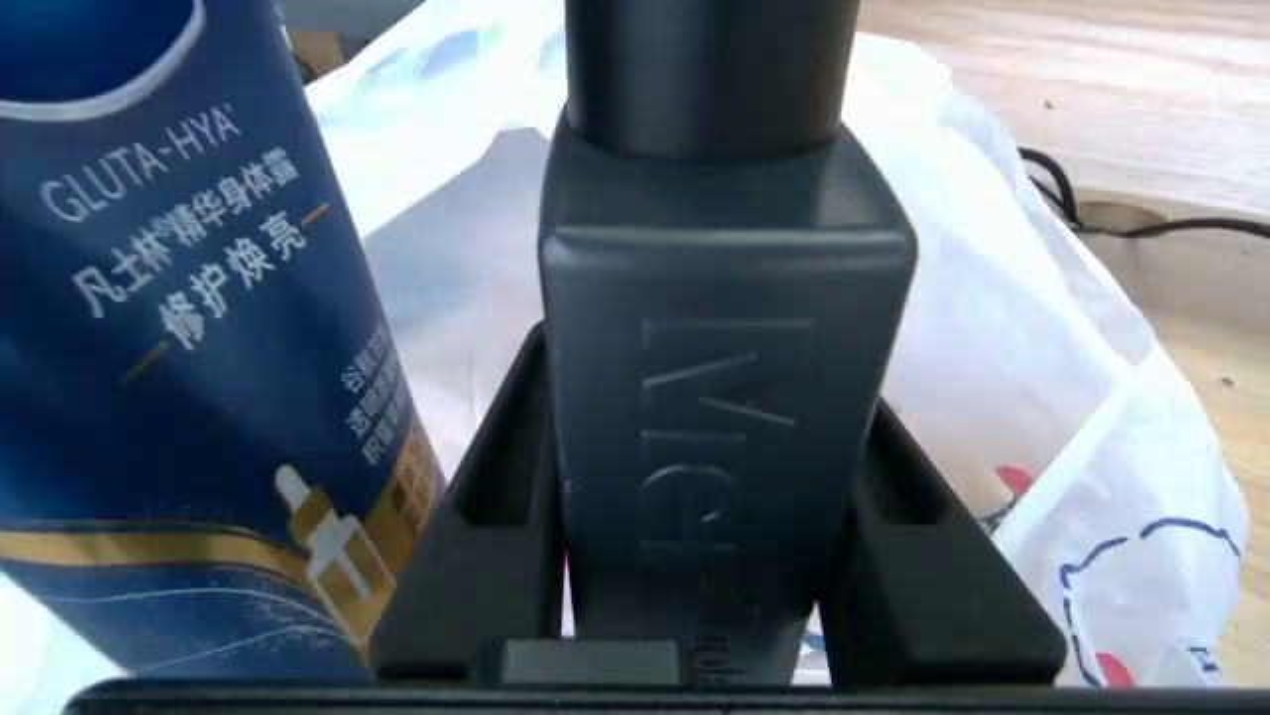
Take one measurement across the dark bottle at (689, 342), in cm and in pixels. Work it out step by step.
Actual size ≈ 3.2 cm
Opposite edges: (548, 342), (891, 342)
Size in the image = 891 - 548 = 343 px
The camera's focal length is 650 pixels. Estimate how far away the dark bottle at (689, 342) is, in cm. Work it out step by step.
Distance = focal length × actual size / size in the image = 650 × 3.2 / 343 = 6.1 cm
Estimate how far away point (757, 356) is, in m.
0.061
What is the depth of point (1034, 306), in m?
0.142
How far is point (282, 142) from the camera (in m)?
0.096
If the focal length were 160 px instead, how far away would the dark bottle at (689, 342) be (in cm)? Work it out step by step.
Distance = focal length × actual size / size in the image = 160 × 3.2 / 343 = 1.5 cm
